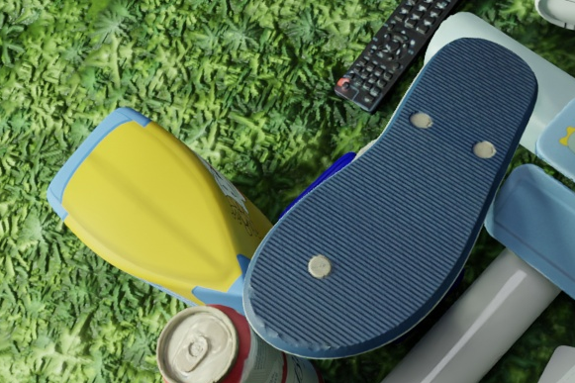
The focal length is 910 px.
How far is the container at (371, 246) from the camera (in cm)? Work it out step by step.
Edge pixels: (281, 350), (477, 156)
Real size ≈ 21.1 cm
Size in the image = √((477 − 281)² + (350 − 156)²) = 276 px
Depth = focal length × real size / size in the image = 910 × 21.1 / 276 = 69.6 cm
